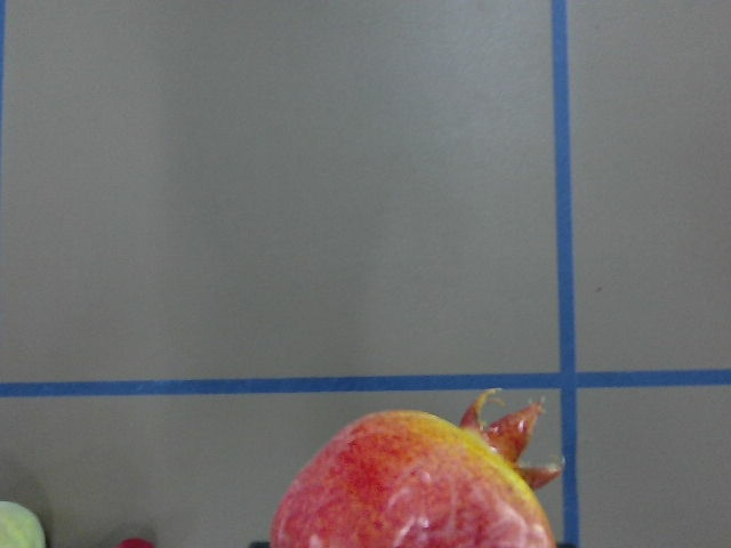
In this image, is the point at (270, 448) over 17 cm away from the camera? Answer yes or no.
yes
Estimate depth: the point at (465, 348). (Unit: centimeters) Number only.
34.6
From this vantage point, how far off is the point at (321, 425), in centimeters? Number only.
35.0
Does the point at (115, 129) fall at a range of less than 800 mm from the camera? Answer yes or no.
yes
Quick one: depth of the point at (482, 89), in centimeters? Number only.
35.3
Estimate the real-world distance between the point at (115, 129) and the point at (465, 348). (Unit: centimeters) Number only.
28.7
